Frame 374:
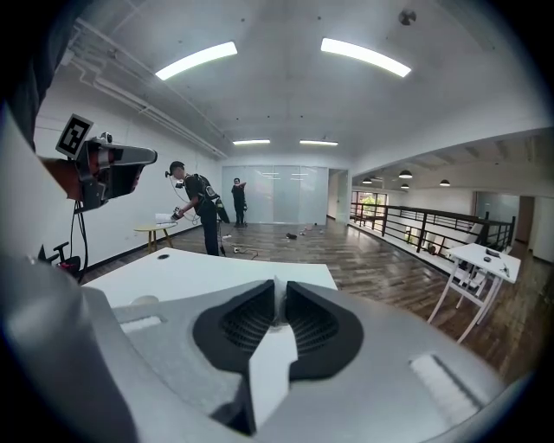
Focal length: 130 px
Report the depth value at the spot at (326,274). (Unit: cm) 47
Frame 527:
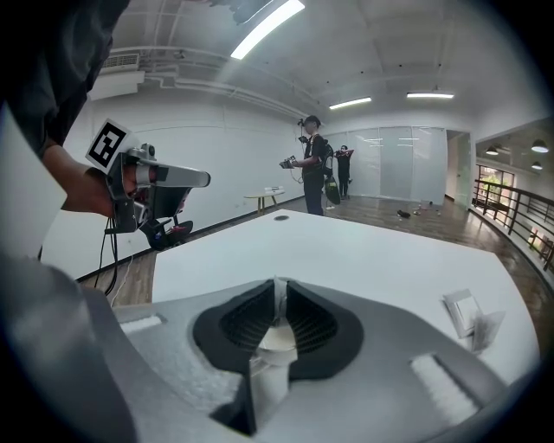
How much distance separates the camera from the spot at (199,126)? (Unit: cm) 197
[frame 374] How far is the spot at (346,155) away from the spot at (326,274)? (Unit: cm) 548
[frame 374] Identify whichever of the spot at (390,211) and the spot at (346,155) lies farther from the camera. spot at (346,155)
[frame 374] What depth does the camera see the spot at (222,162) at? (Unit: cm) 481
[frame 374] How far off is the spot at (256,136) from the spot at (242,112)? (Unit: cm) 123
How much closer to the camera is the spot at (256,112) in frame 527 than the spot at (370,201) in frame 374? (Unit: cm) 161
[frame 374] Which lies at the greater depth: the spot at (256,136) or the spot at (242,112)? spot at (256,136)
